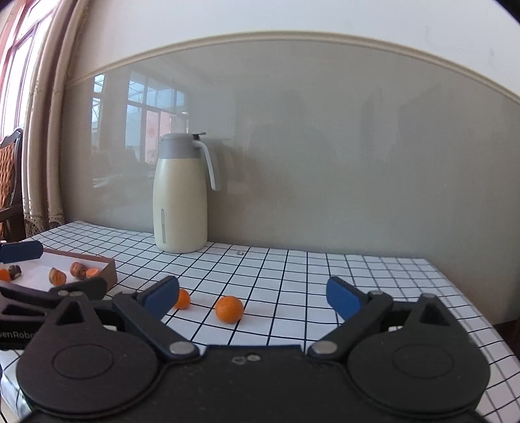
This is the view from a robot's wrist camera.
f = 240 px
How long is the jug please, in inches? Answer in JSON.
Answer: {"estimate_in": 11}
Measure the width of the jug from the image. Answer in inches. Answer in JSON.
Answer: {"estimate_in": 5}
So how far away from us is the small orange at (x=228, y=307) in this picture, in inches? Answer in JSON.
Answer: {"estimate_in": 12}
